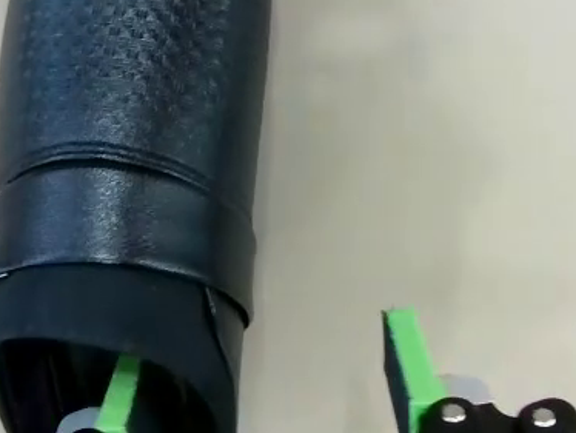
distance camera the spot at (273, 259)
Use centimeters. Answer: 21.3
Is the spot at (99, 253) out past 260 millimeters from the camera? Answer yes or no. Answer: No.
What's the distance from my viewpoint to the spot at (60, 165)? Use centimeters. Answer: 11.9
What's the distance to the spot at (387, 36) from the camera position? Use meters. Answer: 0.190
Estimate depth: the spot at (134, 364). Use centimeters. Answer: 11.7
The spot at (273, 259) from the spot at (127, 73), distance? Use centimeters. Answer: 10.7
